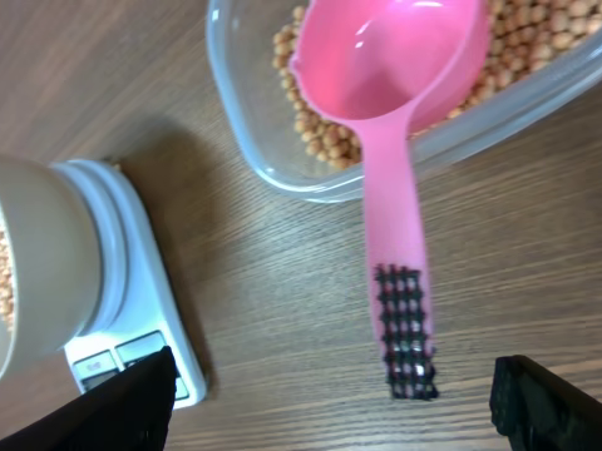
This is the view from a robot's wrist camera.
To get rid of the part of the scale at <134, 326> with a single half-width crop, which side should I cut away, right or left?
Left
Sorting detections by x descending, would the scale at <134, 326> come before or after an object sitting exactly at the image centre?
After
